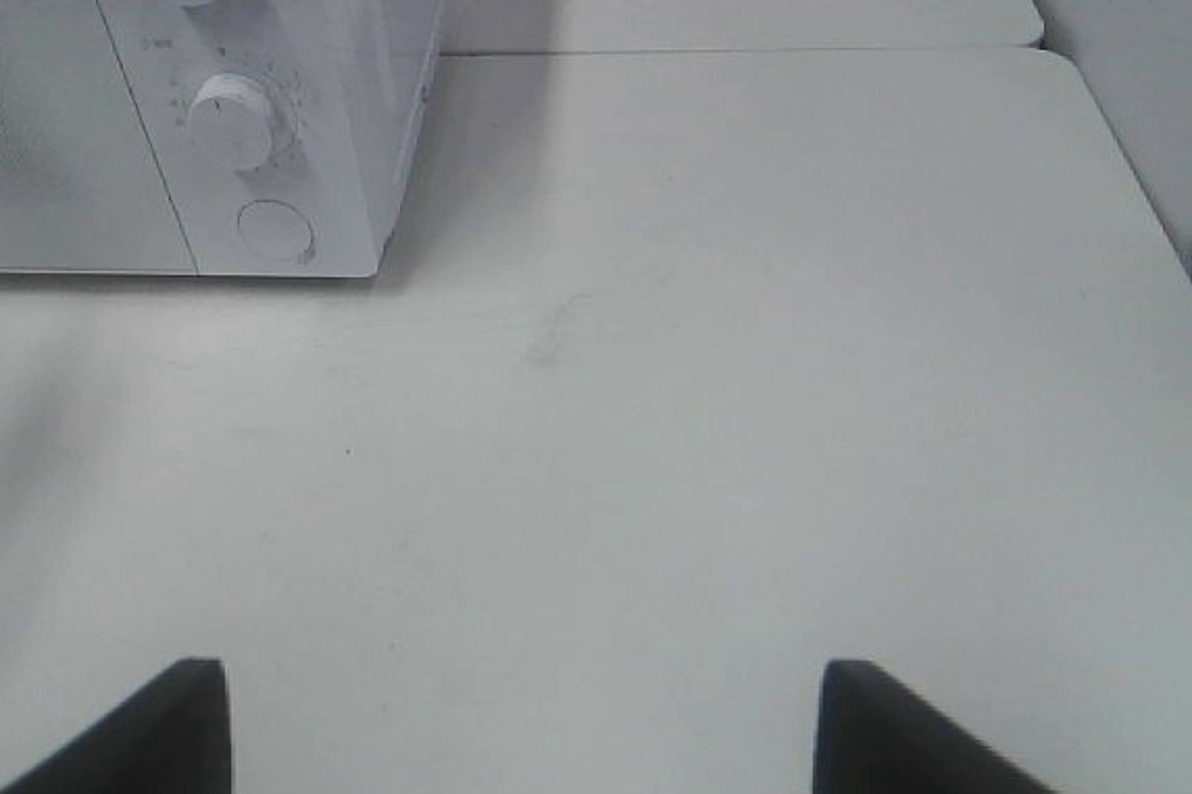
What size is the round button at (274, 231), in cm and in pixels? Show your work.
Physical size ≈ 3.6 cm
Edge pixels: (240, 231), (313, 231)
Size in the image = 313 - 240 = 73 px
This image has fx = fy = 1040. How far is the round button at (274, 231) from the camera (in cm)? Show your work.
Distance from the camera = focal length * physical size / size in the image = 1040 * 3.6 / 73 = 51.3 cm
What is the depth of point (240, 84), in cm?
43.8
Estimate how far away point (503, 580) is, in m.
0.419
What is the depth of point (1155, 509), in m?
0.428
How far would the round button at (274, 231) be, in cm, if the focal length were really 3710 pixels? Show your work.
Distance from the camera = focal length * physical size / size in the image = 3710 * 3.6 / 73 = 183.0 cm
